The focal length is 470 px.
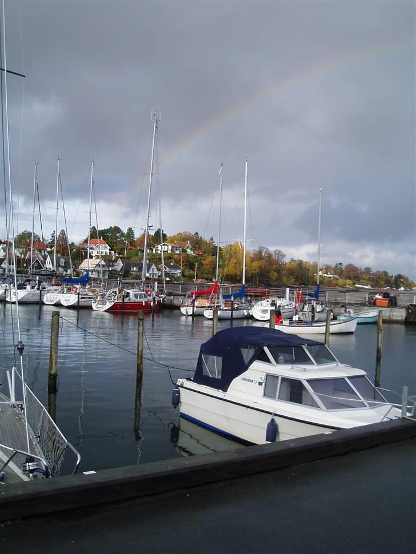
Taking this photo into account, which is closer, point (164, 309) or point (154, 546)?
point (154, 546)

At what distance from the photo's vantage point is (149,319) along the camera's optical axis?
60500mm

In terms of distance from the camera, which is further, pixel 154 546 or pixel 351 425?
pixel 351 425

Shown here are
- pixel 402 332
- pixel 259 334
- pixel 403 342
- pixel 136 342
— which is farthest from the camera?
pixel 402 332

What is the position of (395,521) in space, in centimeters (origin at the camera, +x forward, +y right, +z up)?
(591, 234, -306)

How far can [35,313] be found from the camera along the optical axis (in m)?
60.6

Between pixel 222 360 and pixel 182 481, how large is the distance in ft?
32.7

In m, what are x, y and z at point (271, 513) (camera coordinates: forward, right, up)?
(5.93, 0.80, -2.97)

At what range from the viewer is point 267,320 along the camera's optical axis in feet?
200

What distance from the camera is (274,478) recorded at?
6918mm

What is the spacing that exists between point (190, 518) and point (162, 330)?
144 ft

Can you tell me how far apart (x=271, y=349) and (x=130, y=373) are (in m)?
12.7

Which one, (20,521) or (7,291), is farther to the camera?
(7,291)

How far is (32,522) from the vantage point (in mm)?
5344

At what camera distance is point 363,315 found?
66.1 m

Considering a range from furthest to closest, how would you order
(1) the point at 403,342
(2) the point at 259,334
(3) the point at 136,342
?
(1) the point at 403,342, (3) the point at 136,342, (2) the point at 259,334

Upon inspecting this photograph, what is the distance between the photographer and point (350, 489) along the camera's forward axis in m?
6.73

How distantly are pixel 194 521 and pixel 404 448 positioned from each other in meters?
4.66

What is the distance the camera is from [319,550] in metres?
5.18

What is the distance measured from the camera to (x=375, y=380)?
26.2m

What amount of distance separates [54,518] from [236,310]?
5933 cm

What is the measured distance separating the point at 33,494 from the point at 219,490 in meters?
2.40

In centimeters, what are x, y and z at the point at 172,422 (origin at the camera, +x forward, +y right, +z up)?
(1800, -134, -556)
